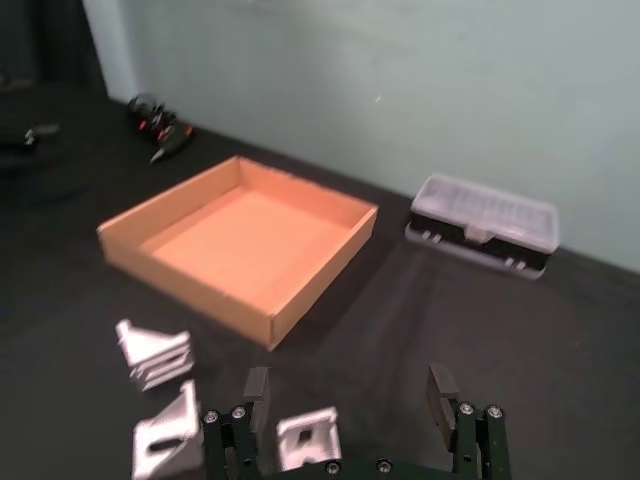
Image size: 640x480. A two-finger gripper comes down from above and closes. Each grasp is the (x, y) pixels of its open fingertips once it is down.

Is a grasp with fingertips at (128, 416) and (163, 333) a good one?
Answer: Yes

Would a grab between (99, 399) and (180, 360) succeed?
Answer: No

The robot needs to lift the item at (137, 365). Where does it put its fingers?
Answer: [[106, 353], [204, 374]]

